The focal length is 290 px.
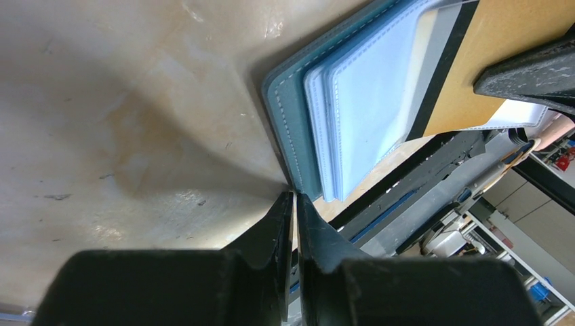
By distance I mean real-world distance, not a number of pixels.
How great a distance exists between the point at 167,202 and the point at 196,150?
0.93 inches

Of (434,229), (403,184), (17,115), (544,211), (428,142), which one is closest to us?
(17,115)

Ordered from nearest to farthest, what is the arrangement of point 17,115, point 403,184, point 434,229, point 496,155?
point 17,115, point 403,184, point 496,155, point 434,229

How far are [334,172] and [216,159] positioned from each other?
0.06m

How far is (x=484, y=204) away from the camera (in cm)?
404.5

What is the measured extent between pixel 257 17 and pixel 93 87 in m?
0.04

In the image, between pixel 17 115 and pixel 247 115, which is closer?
pixel 17 115

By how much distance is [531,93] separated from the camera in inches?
4.78

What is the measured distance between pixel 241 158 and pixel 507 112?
0.14 meters

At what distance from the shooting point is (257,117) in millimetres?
96

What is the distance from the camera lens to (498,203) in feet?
12.99

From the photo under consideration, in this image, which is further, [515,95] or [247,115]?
[515,95]

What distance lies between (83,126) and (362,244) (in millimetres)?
76

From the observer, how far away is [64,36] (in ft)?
0.17

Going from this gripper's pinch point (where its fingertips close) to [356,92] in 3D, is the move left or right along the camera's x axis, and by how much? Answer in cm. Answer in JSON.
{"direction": "right", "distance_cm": 2.1}

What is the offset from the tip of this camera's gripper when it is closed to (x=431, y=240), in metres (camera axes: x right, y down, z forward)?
(0.378, 0.190, 0.642)

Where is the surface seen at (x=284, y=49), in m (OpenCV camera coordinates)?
(-0.002, -0.032, 0.082)

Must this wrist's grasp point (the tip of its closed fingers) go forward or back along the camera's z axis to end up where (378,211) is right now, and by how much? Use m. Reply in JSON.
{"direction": "forward", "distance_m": 0.146}

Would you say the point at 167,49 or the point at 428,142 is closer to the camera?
the point at 167,49

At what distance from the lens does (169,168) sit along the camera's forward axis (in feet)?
0.29

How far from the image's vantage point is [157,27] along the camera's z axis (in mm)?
59

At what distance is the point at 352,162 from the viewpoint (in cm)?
13.2

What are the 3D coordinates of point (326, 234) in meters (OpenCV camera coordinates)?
(0.011, 0.023, 0.095)

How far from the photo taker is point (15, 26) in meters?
0.05

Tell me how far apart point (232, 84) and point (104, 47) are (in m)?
0.03

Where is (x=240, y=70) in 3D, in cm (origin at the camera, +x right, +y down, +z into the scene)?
(-1.4, -2.5, 7.8)

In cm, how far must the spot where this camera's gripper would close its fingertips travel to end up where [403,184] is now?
16.7
